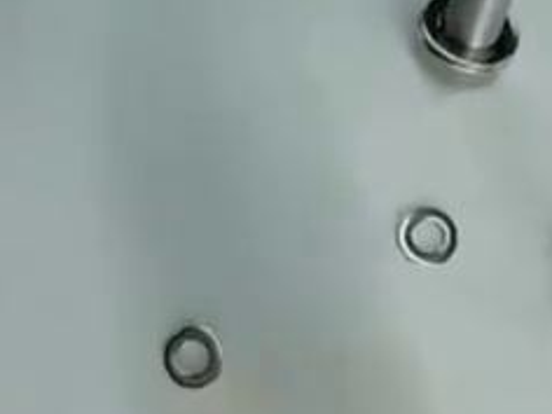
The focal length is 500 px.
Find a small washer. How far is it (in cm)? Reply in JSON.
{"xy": [424, 232], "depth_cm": 15.3}
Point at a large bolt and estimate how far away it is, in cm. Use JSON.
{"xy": [466, 22], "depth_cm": 14.1}
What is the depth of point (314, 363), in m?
0.14
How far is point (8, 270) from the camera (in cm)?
15.9
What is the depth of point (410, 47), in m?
0.17
